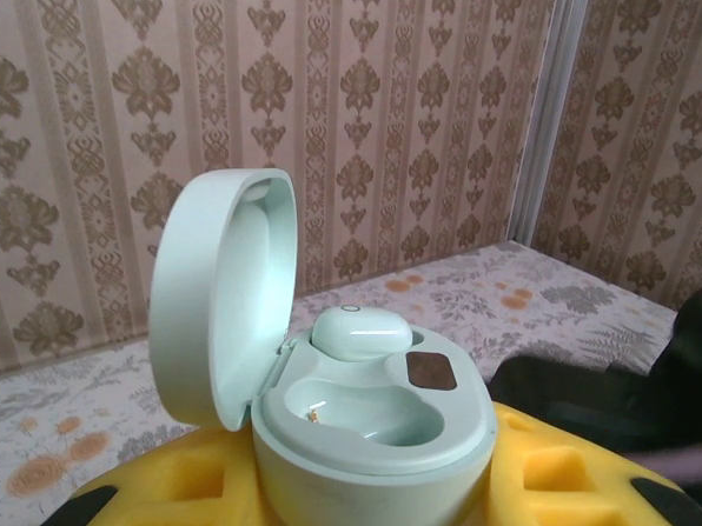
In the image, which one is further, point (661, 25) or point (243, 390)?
point (661, 25)

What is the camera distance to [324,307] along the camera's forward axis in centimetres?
66.2

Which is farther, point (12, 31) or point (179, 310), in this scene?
point (12, 31)

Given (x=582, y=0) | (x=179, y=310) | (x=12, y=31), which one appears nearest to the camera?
(x=179, y=310)

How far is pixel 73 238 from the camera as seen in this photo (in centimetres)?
52.2

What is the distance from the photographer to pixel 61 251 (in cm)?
52.1

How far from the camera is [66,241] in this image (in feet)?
1.71

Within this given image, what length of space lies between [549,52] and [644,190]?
30.5 cm

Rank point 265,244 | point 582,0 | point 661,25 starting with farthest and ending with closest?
point 582,0, point 661,25, point 265,244

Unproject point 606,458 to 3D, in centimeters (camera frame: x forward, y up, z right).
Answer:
(6.5, -2.8, 3.7)

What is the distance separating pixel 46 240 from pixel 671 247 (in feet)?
2.97

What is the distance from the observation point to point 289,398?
0.07 m

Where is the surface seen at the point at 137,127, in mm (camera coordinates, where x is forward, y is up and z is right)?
(515, 151, -239)

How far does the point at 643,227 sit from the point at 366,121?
518mm

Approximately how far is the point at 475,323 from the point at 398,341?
583 millimetres

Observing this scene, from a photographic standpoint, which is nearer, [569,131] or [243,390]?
[243,390]

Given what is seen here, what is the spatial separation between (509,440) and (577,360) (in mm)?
580

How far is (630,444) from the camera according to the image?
0.16 meters

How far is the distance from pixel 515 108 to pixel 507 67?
0.277ft

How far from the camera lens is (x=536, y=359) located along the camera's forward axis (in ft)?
0.61

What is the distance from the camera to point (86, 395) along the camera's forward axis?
478 mm

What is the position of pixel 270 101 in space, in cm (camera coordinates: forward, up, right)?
(58.8, 20.6, -10.3)

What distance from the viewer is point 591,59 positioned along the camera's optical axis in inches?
31.45
